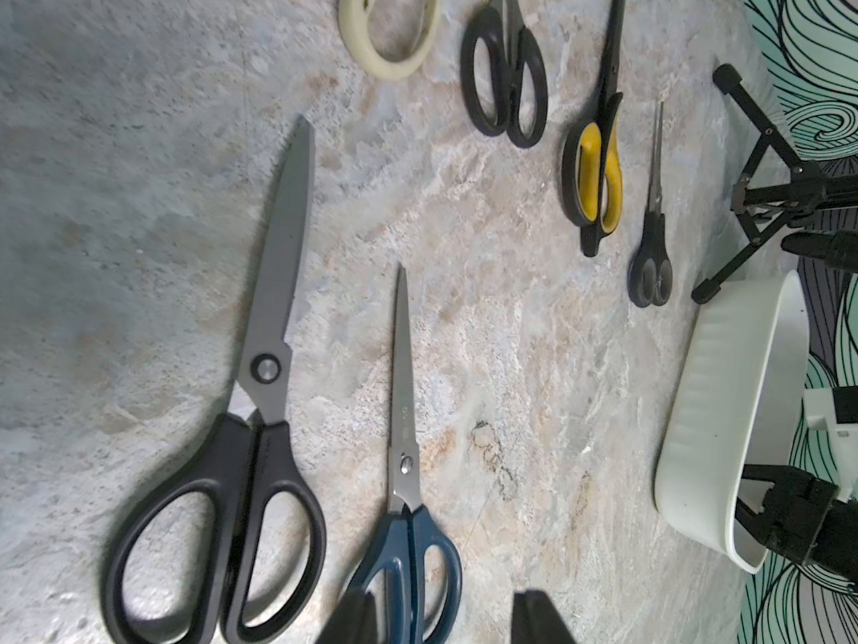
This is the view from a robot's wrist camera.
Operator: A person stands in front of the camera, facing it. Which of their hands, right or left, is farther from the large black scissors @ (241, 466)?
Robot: left
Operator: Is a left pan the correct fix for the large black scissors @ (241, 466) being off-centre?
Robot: yes
